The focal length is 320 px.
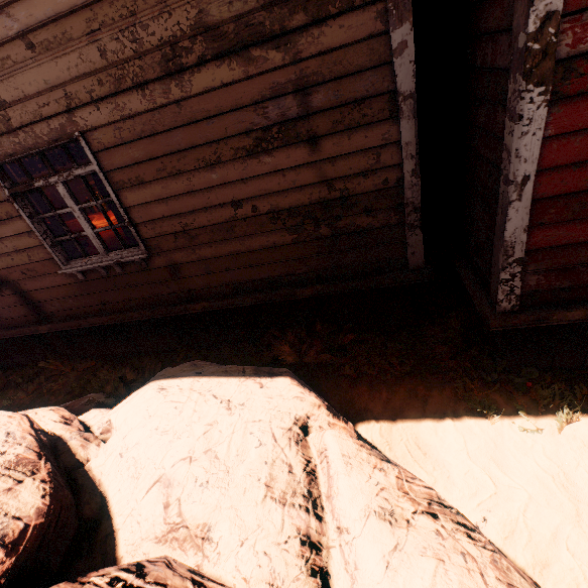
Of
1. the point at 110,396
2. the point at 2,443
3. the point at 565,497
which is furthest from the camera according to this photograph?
the point at 110,396

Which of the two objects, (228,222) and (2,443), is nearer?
(2,443)

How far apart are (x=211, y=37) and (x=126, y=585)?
12.5ft

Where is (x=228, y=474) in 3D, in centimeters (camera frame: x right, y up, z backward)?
(-48, -132, -238)

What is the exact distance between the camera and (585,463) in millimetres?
2740

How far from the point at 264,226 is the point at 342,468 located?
2.59 metres

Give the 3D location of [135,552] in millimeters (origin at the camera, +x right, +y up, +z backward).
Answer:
(-1058, -1721, -2175)

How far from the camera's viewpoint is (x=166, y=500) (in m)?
2.32

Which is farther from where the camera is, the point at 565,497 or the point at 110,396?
the point at 110,396

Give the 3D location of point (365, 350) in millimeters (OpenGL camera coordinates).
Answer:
(943, -740, -4279)

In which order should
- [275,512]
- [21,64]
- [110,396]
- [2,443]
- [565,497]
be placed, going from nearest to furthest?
[275,512], [2,443], [565,497], [21,64], [110,396]

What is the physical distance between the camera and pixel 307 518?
2111 mm

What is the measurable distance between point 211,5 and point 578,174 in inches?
123

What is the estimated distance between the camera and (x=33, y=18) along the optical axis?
112 inches

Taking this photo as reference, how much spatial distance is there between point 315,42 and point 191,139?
4.85 feet

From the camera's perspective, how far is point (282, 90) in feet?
9.63

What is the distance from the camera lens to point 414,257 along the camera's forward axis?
3734mm

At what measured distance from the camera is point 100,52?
2941 millimetres

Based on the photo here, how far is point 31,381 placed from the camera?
583 centimetres

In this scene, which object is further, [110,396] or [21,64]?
[110,396]

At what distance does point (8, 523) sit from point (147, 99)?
3485mm

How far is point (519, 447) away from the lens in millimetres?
2968

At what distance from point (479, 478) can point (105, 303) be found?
510cm
